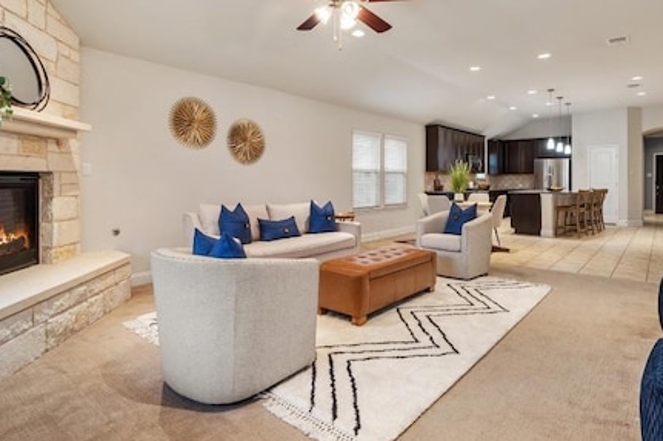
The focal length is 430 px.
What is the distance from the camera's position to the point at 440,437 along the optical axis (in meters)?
2.02

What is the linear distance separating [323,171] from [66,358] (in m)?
4.86

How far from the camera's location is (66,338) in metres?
3.25

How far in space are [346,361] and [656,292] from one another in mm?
3550

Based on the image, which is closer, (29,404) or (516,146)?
(29,404)

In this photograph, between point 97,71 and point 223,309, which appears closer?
point 223,309

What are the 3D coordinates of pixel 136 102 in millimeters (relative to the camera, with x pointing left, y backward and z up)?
(2159, -4695, 1332)

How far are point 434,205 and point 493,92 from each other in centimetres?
251

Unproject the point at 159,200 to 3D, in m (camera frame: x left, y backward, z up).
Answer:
(1.98, -5.00, 0.26)

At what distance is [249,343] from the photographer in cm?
230

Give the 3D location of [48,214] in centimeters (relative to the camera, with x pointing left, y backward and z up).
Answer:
(244, -380, 7)

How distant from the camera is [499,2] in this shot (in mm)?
3878

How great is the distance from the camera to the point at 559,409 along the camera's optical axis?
2.23 metres

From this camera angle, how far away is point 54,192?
12.5 feet

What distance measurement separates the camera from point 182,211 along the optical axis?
5.26 m

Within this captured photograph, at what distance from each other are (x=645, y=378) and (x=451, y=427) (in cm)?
93

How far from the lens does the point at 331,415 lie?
2.19m

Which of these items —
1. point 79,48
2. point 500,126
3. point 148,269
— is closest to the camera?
point 79,48

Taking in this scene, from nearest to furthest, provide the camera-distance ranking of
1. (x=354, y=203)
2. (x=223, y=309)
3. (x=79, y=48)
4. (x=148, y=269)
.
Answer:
1. (x=223, y=309)
2. (x=79, y=48)
3. (x=148, y=269)
4. (x=354, y=203)

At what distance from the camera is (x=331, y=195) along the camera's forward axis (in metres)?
7.37

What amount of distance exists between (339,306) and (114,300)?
2054mm

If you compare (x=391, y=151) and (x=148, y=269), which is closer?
(x=148, y=269)

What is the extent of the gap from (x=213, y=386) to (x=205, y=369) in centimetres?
9
